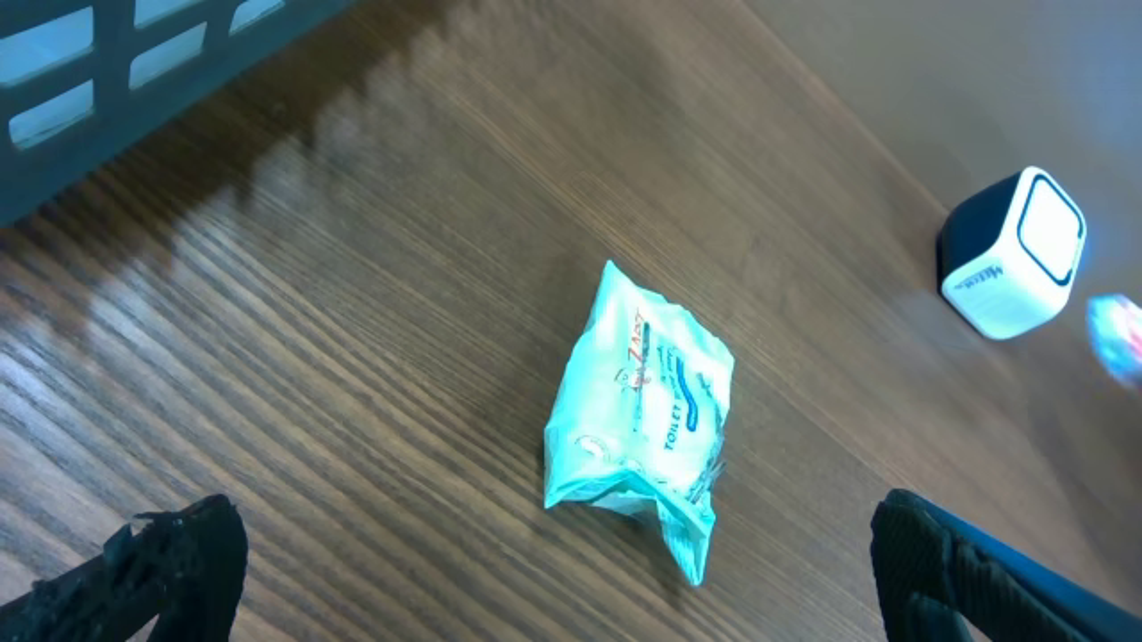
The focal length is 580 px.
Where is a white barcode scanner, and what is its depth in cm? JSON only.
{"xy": [1012, 234], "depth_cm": 45.9}
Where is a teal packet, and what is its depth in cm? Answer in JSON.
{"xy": [632, 434], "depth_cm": 21.0}
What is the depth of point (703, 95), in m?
0.416
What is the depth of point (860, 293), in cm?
42.0
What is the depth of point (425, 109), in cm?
26.6
